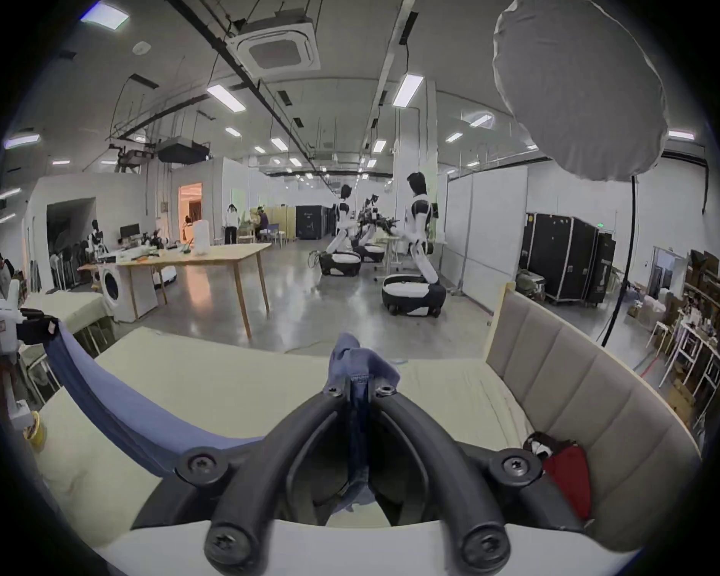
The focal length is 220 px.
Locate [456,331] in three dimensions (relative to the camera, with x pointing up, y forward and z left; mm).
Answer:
(-441, 2052, -991)

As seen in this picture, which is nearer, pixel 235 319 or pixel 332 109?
pixel 235 319

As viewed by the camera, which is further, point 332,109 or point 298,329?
point 332,109

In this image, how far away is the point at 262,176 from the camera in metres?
6.642

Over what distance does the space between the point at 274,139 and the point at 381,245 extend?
4.732m

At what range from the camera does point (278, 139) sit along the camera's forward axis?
17.767 feet

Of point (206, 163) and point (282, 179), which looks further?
point (282, 179)

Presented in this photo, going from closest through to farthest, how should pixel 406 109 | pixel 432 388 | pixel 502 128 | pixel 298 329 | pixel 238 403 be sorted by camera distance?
pixel 238 403 < pixel 432 388 < pixel 298 329 < pixel 406 109 < pixel 502 128

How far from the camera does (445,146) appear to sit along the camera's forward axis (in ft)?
20.859

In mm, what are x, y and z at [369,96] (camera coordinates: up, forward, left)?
(5672, 4760, -297)

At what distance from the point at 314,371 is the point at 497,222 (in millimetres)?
2556

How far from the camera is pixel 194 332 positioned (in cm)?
174.5

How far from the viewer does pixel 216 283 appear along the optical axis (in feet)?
10.741

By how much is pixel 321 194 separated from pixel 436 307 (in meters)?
6.690

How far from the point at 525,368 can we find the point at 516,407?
14.5 centimetres

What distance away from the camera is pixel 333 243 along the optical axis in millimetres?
3683

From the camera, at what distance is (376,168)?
7159 mm

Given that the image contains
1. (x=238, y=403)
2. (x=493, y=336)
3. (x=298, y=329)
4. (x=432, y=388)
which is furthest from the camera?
(x=298, y=329)

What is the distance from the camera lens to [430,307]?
2.284m

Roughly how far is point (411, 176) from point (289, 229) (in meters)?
6.115

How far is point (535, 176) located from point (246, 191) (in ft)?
32.958

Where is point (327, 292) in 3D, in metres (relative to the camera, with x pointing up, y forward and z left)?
(-0.059, 3.044, 0.453)

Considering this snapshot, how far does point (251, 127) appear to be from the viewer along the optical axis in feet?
17.430
